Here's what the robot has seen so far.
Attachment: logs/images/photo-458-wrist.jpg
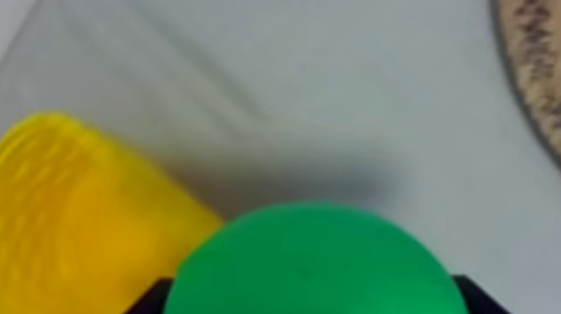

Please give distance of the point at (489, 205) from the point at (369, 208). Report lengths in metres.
0.080
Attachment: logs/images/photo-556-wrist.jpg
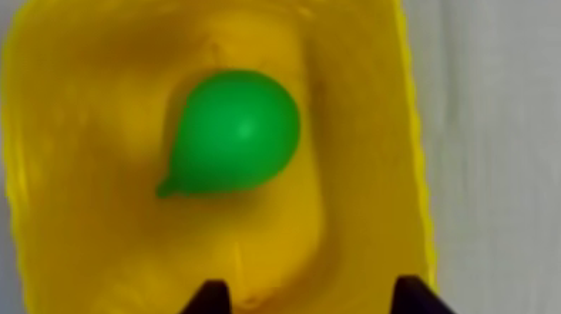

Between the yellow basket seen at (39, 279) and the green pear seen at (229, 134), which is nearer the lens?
yellow basket
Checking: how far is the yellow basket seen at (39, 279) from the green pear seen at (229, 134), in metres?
0.121
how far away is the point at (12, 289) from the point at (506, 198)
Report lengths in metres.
0.348
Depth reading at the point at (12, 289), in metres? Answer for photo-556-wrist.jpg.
0.351
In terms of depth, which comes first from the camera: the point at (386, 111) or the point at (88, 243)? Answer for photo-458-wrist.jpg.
point at (386, 111)
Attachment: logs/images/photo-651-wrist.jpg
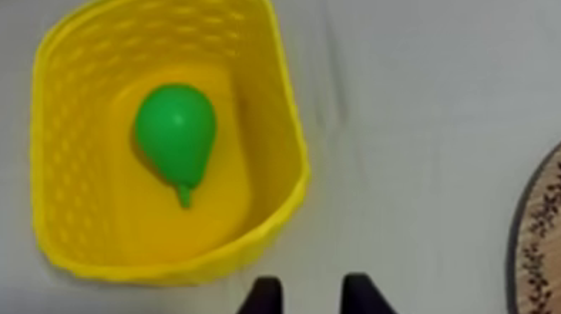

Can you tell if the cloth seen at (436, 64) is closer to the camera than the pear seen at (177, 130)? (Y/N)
N
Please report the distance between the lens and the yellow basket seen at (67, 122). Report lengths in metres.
0.429
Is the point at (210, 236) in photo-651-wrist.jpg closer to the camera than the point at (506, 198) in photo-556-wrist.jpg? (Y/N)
N
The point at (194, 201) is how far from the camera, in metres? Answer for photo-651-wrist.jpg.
0.470
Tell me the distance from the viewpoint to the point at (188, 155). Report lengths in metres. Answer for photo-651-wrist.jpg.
0.437
